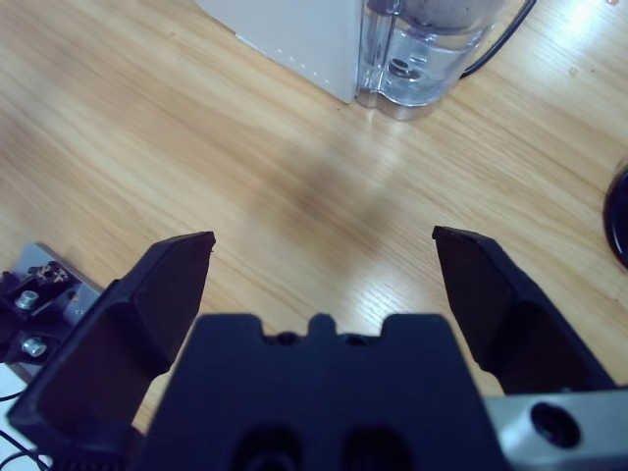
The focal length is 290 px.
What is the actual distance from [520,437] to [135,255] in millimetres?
311

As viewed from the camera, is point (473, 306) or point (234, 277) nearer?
point (473, 306)

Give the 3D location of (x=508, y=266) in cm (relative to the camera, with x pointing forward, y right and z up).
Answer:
(8.2, 5.3, -0.5)

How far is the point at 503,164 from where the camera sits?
24.9 centimetres

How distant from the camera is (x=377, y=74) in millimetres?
210

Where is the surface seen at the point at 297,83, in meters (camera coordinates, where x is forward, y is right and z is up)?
(0.264, -0.022, 0.150)

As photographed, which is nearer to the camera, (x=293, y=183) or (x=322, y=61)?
(x=322, y=61)

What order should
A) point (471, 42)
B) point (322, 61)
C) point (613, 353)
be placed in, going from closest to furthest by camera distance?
1. point (471, 42)
2. point (322, 61)
3. point (613, 353)

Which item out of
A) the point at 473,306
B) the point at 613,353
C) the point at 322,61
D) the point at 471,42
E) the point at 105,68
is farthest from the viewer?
the point at 105,68

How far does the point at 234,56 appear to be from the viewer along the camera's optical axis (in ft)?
0.88

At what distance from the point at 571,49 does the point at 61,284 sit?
497mm

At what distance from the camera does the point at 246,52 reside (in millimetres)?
268

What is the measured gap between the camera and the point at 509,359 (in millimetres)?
80

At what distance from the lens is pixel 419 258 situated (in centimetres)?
25.4

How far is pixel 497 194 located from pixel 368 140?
0.12 m

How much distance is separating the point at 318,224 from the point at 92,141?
236 millimetres

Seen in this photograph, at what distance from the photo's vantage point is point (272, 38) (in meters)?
0.23

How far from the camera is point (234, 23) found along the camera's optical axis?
24.9cm

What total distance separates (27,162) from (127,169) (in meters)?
0.11

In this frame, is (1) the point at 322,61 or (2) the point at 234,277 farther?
(2) the point at 234,277

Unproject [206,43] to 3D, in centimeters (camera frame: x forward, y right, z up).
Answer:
(27.2, -10.8, 19.3)

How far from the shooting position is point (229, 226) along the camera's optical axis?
26.9 cm

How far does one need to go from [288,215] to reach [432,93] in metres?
0.15
